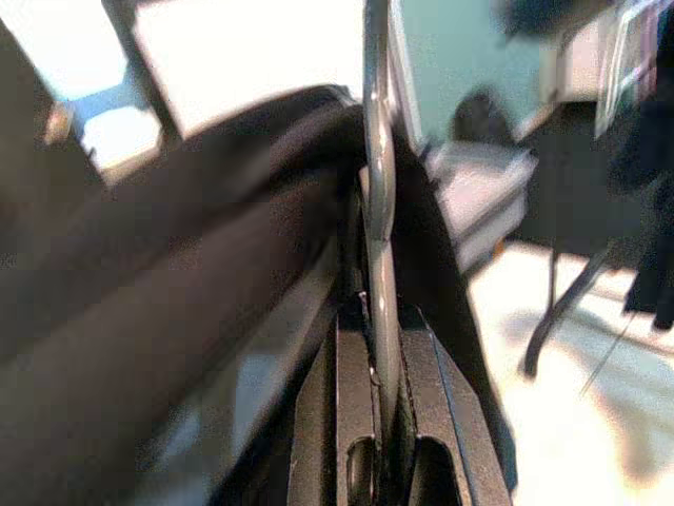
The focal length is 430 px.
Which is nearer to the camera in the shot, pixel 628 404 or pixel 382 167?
pixel 382 167

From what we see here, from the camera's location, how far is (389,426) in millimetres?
75

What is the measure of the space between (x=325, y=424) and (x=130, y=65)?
118.5cm

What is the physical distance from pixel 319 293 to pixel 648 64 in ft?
2.355

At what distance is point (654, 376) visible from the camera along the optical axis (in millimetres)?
926

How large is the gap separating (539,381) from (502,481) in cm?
106.9

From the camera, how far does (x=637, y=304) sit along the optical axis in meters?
0.776

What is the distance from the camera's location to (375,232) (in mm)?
84

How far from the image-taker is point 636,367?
95.1 cm

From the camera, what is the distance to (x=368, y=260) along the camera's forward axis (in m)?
0.084

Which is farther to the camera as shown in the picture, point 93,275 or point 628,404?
point 628,404

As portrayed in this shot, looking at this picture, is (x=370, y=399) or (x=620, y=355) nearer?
(x=370, y=399)

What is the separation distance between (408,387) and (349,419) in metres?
0.013

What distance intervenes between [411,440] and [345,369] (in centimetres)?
1.6

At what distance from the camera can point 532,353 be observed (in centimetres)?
99.0

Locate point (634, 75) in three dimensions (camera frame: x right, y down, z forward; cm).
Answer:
(43.8, -25.6, 61.7)

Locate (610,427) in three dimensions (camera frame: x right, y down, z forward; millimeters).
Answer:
(567, 368, 870)

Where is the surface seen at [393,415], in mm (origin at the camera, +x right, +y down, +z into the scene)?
(10, 29, 74)

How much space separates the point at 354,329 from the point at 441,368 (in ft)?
0.058

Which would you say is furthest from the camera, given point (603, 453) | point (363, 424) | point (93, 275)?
point (603, 453)

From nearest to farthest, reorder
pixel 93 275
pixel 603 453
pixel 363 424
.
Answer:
pixel 363 424 < pixel 93 275 < pixel 603 453

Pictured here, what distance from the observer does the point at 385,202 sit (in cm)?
8.2

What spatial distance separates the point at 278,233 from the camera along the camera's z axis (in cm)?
10.5
